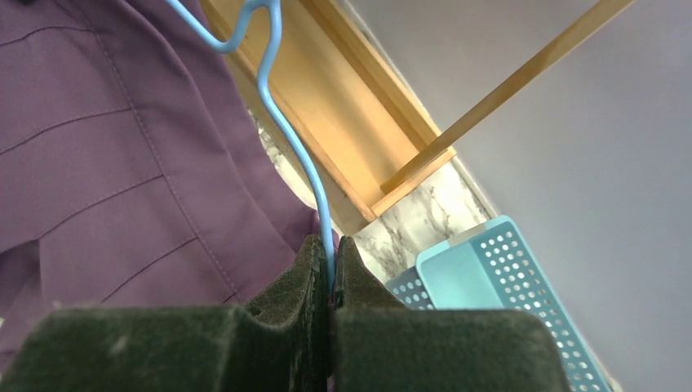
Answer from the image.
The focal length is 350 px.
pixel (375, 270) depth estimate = 46.2 centimetres
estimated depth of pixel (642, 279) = 52.3 centimetres
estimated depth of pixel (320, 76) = 56.2 centimetres
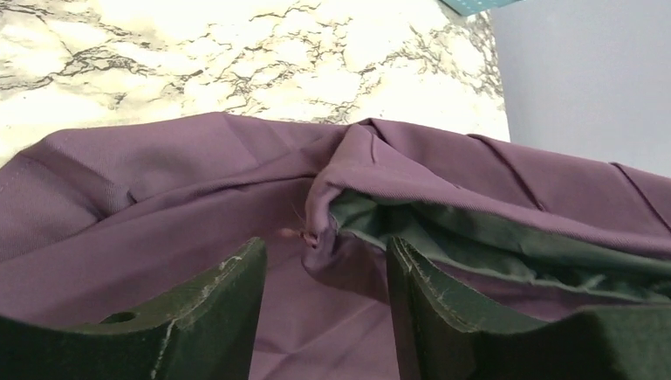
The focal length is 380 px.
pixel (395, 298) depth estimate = 12.6 centimetres
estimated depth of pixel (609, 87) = 59.7 centimetres
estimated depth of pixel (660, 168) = 57.4 centimetres
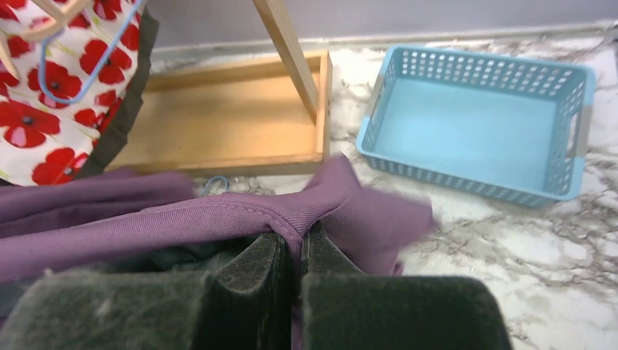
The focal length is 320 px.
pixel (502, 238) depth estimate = 47.4 centimetres
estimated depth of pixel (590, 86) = 43.7 centimetres
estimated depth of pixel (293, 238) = 10.6 centimetres
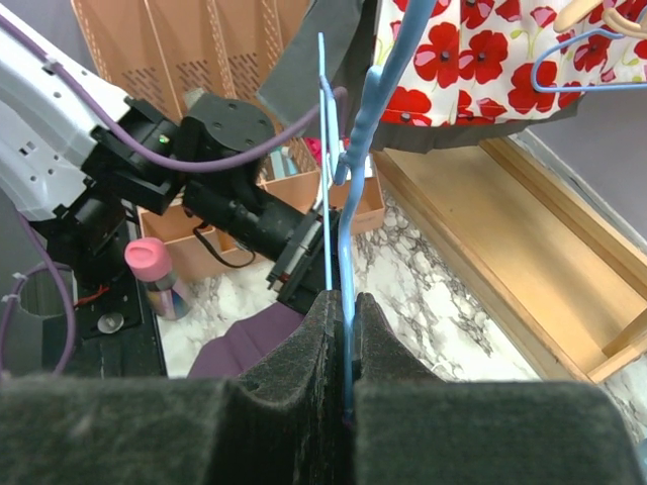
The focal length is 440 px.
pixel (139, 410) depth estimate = 3.4 centimetres
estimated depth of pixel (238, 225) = 41.0 centimetres
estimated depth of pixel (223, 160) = 34.8 centimetres
